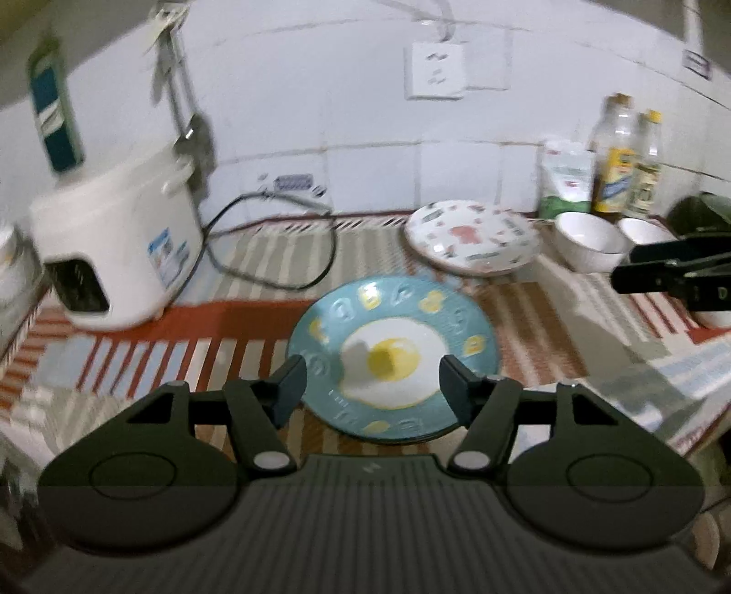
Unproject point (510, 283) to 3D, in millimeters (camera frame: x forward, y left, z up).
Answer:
(433, -191, -1)

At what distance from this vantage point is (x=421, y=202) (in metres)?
0.586

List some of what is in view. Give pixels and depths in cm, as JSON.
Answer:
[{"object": "egg plate", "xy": [393, 357], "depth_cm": 33.5}]

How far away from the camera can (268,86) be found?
0.444 metres

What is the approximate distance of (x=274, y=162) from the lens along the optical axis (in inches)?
20.68

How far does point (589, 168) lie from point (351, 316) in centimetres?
51.2

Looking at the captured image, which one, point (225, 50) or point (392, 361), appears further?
point (225, 50)

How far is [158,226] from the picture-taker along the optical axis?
0.370 metres

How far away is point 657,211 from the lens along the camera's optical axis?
59.1 centimetres

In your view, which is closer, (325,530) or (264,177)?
(325,530)

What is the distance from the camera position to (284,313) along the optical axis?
16.23 inches

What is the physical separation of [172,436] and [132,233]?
362 mm

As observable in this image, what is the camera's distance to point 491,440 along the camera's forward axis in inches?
2.62

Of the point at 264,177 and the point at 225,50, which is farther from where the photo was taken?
the point at 264,177

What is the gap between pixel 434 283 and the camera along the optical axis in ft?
1.235

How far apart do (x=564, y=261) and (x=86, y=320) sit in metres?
0.693

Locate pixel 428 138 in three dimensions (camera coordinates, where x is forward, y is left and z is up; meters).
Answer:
(0.514, -0.097, 0.234)

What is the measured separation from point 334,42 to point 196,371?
47.9 cm
